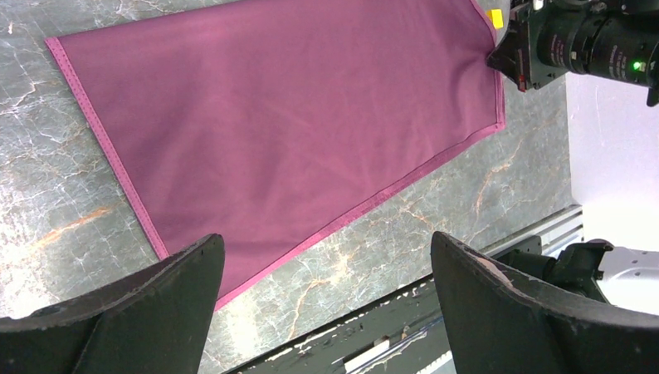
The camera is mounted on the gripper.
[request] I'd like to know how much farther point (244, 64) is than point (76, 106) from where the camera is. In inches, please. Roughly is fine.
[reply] approximately 3 in
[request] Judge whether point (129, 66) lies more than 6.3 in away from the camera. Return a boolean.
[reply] true
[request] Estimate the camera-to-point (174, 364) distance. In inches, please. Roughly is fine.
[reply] approximately 4 in
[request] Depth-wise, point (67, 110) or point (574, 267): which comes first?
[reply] point (67, 110)
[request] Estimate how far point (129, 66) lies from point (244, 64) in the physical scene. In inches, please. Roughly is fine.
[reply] approximately 4 in
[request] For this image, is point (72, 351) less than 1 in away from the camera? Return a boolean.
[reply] false
